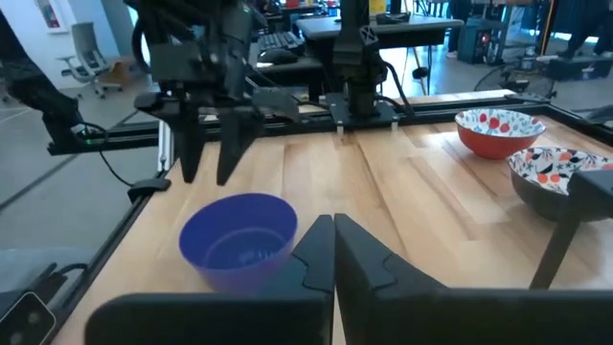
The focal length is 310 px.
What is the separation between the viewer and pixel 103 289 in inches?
12.17

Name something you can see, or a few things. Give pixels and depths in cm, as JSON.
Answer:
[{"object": "bowl", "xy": [240, 241], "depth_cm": 35.5}]

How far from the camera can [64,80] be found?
3.945 m

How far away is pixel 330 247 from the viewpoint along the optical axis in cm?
7.8

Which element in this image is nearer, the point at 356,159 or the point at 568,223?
the point at 568,223

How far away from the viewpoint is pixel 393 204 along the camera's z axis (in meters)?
0.399

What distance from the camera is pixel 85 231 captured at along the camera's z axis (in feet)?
5.535

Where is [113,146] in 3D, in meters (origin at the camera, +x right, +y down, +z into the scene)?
(-0.378, -0.058, 0.615)

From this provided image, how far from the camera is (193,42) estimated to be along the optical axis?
0.267m

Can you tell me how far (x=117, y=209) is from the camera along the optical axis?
185.2 cm

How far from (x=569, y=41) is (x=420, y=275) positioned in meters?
4.748

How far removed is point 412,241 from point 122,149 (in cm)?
57.5

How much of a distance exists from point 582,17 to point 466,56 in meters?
1.187

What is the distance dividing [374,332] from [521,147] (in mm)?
488

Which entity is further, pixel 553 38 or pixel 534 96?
pixel 553 38

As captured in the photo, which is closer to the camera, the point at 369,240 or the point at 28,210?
the point at 369,240

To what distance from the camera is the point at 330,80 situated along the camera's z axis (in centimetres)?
91.5

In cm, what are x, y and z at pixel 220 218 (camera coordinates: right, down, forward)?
(-9.3, 5.0, 35.2)
